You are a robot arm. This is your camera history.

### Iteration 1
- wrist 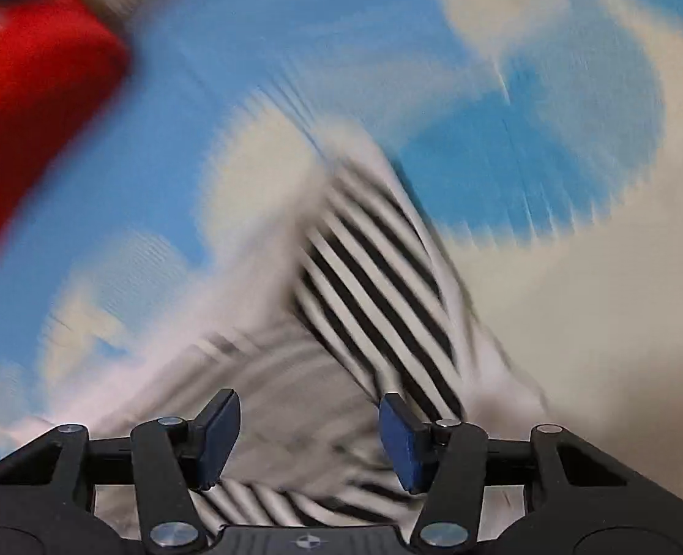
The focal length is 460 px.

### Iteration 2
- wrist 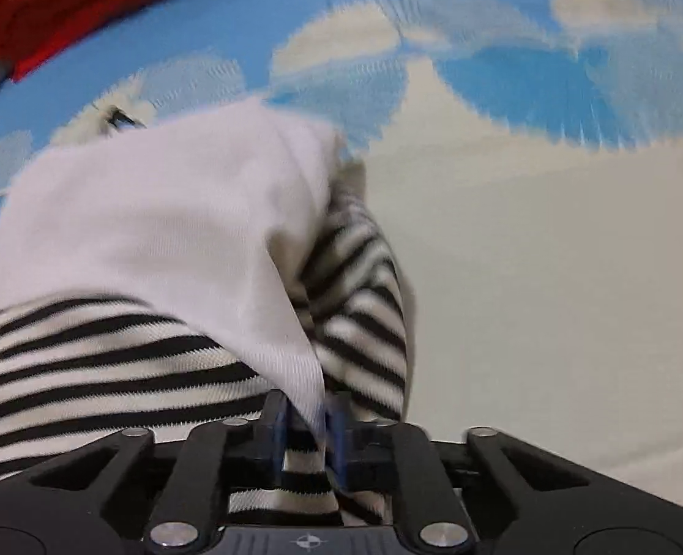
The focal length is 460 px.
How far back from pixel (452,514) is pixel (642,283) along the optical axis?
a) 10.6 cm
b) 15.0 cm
b) 15.0 cm
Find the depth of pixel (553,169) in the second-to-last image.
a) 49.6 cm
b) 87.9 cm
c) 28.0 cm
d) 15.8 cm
c) 28.0 cm
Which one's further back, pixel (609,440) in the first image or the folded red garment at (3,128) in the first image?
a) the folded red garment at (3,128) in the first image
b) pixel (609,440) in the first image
a) the folded red garment at (3,128) in the first image
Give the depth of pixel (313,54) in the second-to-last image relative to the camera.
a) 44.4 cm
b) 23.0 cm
a) 44.4 cm
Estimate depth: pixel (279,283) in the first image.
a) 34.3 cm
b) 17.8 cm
a) 34.3 cm
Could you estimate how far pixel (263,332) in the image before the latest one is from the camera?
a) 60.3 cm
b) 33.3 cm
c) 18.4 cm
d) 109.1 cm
b) 33.3 cm
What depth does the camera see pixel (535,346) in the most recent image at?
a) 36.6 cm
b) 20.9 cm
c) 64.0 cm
b) 20.9 cm
